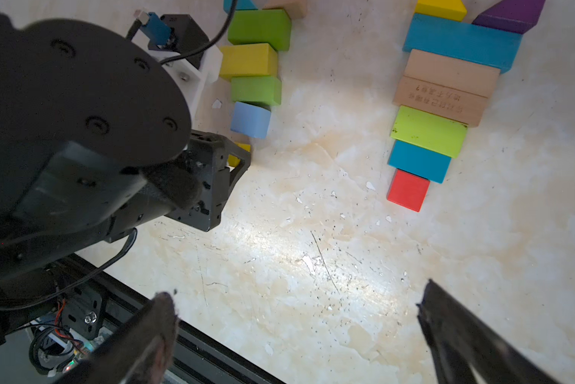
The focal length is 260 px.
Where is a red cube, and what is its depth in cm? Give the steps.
Position in the image: (408, 190)
Edge pixels: (391, 184), (425, 197)
Apparent size = sqrt((425 - 391)**2 + (197 - 184)**2) = 36 px
Real size ~ 3.2 cm
Depth = focal length * real size / apparent size = 260 * 3.2 / 36 = 23.1 cm
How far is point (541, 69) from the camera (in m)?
0.225
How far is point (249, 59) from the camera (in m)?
0.267
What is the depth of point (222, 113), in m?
0.310
